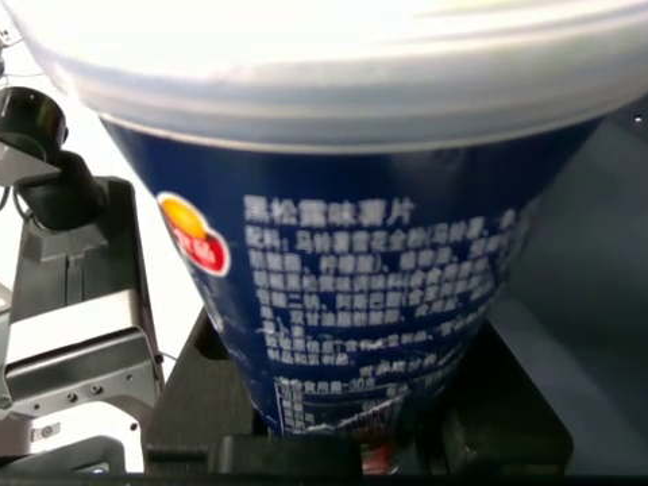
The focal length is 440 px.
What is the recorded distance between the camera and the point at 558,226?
0.320 m

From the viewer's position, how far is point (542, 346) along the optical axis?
10.79 inches

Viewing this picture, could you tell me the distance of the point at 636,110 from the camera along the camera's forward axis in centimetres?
35.6

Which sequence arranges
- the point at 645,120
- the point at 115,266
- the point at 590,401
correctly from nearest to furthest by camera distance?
the point at 590,401 < the point at 645,120 < the point at 115,266

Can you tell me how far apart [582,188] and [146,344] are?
417 mm

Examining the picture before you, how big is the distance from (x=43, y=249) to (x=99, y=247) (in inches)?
2.70

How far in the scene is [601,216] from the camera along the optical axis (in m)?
0.319

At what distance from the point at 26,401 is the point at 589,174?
0.543 meters

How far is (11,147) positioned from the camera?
428mm

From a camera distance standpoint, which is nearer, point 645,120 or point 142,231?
point 645,120

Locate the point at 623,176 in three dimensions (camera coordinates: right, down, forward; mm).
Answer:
(217, -49, 336)

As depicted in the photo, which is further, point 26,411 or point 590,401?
point 26,411

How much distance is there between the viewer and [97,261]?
0.500 m

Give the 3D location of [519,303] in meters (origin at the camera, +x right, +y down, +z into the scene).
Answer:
(0.125, 0.039, 0.294)

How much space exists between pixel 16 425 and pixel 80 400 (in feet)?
0.184

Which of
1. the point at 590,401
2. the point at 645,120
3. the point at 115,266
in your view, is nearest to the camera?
the point at 590,401

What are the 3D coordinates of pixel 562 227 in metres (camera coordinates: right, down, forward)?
(0.165, -0.011, 0.319)

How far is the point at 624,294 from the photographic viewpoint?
0.938 ft

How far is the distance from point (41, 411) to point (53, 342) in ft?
0.218

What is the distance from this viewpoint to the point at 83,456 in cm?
37.1

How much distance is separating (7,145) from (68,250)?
0.138 m

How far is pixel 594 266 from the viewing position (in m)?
0.299

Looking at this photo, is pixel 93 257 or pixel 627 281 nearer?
pixel 627 281
